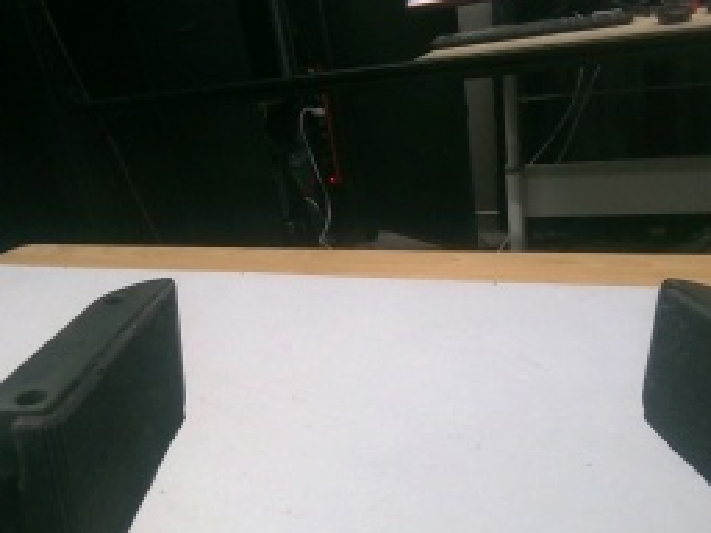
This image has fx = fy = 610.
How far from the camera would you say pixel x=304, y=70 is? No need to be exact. 221 cm
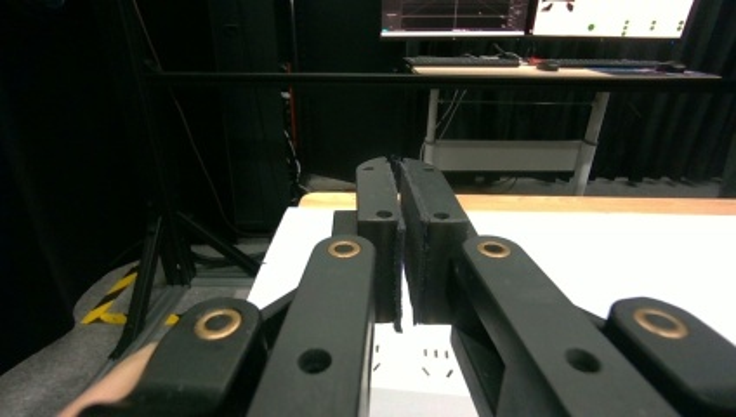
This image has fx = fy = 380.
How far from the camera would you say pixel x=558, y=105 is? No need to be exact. 215 cm
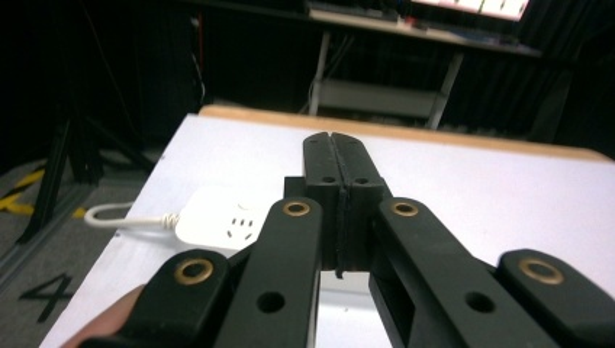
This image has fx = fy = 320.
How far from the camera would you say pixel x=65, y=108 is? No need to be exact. 117 cm
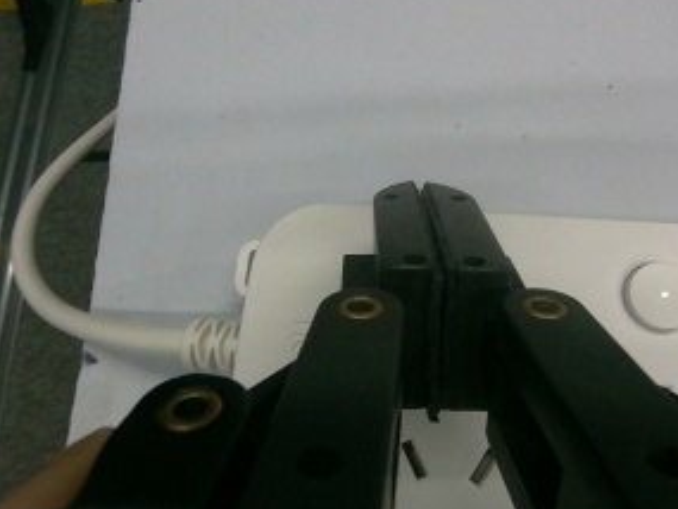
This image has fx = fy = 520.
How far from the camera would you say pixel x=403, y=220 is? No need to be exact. 10 cm
